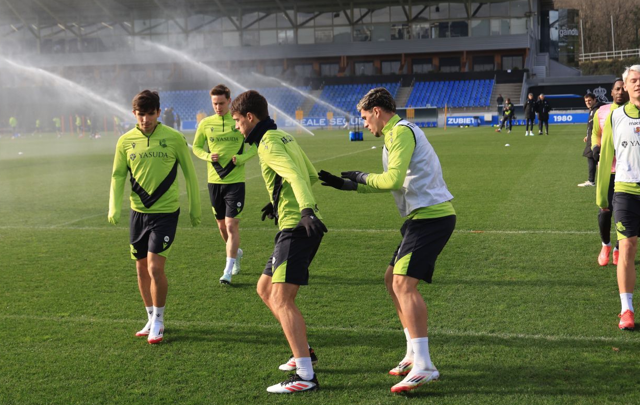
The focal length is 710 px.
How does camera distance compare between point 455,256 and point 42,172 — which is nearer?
point 455,256

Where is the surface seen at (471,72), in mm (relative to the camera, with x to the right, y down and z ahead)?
(12033, -10398, 57042)

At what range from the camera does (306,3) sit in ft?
191

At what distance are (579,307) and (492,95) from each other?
49.3 metres

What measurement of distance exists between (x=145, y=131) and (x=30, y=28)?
58038 millimetres

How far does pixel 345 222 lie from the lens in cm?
1195

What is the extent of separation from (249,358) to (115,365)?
1.03 meters

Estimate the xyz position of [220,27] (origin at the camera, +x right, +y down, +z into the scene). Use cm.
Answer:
(-832, -1461, 5941)

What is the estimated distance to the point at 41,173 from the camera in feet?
73.1

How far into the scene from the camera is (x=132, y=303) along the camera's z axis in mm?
7193

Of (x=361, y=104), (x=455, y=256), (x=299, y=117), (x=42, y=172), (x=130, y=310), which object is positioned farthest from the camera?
(x=299, y=117)

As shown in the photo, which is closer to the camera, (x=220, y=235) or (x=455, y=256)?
(x=455, y=256)

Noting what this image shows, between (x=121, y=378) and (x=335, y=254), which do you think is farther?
(x=335, y=254)

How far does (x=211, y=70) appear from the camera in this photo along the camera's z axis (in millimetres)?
61562

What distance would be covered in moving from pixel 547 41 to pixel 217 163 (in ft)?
213

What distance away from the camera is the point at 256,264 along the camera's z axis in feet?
29.6

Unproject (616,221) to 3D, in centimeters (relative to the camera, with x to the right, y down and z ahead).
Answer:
(262, 17, 633)

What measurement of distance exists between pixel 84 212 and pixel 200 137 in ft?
20.1

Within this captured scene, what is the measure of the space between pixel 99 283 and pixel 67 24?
56350 mm

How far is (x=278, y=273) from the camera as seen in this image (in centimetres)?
498

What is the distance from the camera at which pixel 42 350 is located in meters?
5.80

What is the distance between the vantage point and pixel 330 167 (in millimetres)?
21481

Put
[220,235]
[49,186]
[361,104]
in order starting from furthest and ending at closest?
1. [49,186]
2. [220,235]
3. [361,104]
